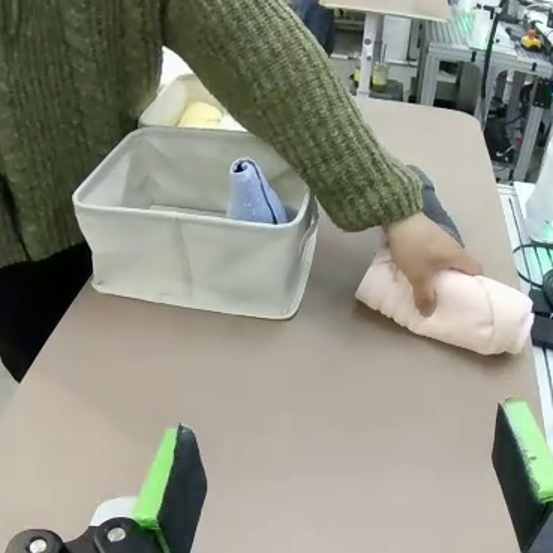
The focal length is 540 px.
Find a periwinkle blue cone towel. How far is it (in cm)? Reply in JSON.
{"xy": [254, 200], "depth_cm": 59.0}
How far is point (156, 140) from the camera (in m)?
0.775
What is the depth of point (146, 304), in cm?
67.6
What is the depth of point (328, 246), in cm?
78.6
